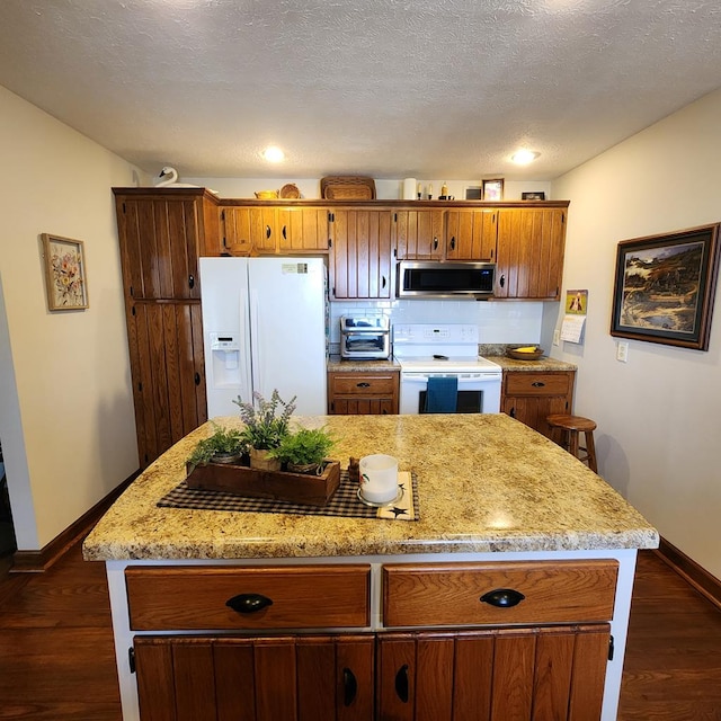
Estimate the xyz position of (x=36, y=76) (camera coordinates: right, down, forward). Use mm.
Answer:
(-1484, -1303, 1790)

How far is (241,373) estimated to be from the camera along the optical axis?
2.81 m

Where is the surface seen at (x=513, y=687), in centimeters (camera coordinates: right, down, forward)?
(37, 80, 95)

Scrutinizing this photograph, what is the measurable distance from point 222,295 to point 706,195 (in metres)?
2.81

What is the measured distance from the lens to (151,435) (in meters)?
3.05

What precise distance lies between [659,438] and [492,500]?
5.96 ft

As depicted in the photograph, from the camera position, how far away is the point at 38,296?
2.10 meters

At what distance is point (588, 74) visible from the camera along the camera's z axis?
1.77m

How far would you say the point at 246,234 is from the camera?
3191 millimetres

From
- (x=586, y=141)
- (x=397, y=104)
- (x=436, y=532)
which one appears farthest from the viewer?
(x=586, y=141)

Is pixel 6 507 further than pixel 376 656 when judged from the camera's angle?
Yes

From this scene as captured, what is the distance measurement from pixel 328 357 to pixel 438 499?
236 cm

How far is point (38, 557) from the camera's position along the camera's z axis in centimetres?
212

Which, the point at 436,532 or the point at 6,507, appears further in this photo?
the point at 6,507

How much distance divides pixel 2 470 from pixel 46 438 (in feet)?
2.36

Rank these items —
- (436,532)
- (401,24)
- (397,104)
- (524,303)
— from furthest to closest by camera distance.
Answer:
1. (524,303)
2. (397,104)
3. (401,24)
4. (436,532)

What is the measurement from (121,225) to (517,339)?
3406 millimetres

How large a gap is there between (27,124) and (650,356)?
3.66 m

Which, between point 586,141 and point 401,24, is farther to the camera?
point 586,141

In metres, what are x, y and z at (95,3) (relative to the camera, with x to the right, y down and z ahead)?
(-0.92, -1.23, 1.35)

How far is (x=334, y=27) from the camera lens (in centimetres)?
147

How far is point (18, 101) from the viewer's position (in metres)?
1.96

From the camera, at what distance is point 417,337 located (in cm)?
354
